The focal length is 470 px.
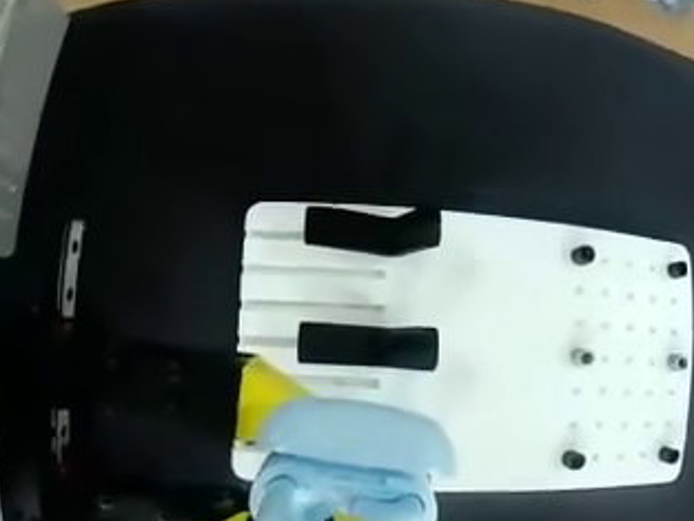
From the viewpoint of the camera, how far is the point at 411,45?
0.970 feet

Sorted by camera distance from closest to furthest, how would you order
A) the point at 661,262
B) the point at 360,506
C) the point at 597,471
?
the point at 360,506, the point at 597,471, the point at 661,262

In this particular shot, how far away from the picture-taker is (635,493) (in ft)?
0.782

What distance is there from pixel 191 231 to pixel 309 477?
19.6cm

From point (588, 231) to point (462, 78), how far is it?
0.126 meters

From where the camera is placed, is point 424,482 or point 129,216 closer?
point 424,482

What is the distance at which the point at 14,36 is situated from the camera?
0.231 metres

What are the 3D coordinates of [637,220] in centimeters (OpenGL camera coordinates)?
(19.6, 3.6, -27.4)

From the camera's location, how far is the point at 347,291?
10.07 inches

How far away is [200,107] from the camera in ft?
0.932

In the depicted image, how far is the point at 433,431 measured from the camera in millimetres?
101

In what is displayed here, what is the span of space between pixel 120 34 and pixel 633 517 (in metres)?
0.500

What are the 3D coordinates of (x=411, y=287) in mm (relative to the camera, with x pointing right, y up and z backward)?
(35, -14, -257)

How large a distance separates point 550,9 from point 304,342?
12.49 inches

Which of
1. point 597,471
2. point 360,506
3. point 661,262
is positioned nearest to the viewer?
point 360,506

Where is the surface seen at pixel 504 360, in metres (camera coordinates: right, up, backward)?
(0.089, -0.053, -0.250)

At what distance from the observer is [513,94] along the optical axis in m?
0.290

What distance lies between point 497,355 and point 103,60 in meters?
0.336

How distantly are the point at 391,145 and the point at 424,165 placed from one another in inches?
0.91

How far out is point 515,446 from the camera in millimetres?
240

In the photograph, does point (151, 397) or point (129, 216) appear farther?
point (129, 216)

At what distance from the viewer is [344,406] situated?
0.102 metres

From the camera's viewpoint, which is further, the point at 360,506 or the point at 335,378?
the point at 335,378
